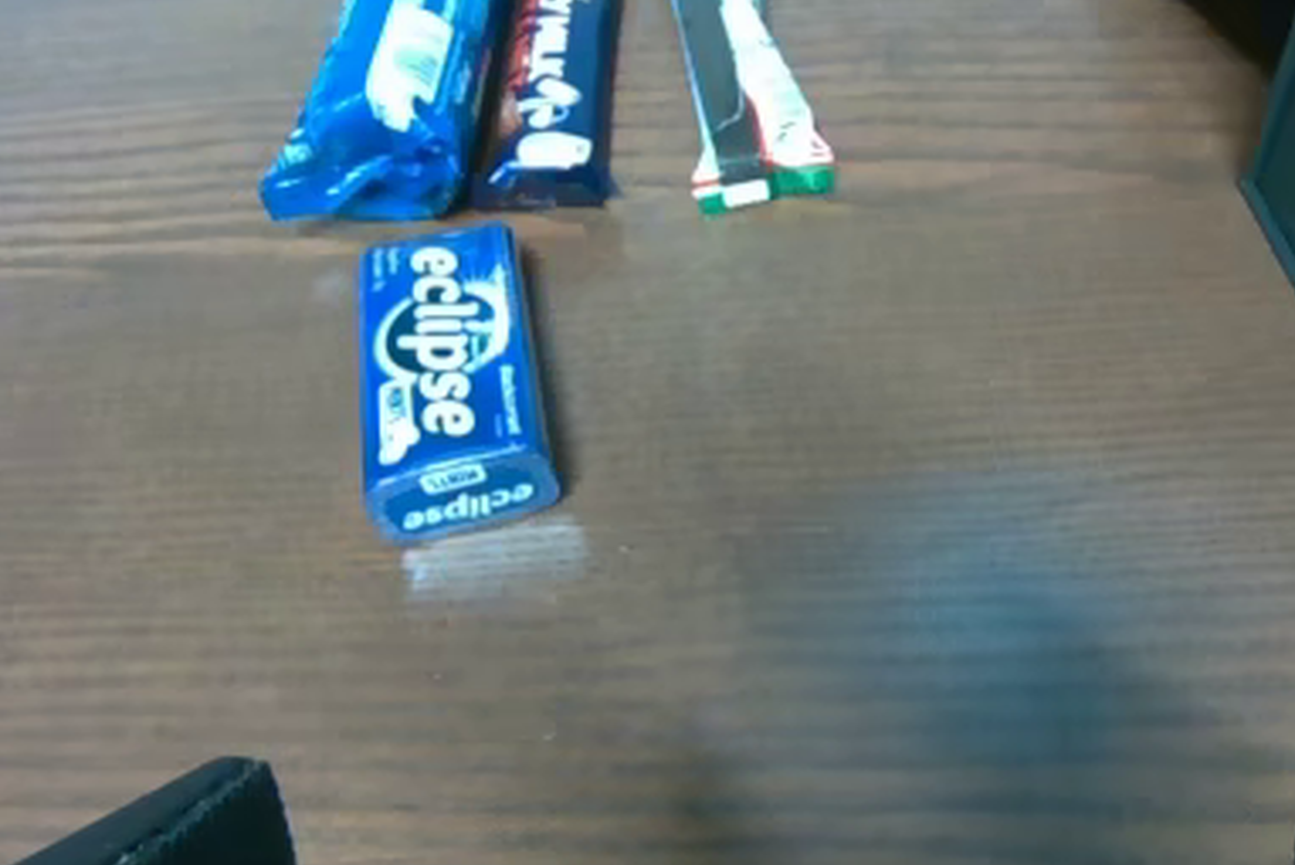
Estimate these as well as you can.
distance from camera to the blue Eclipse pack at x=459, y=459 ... 234 mm
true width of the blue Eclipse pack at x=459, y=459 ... 37 mm
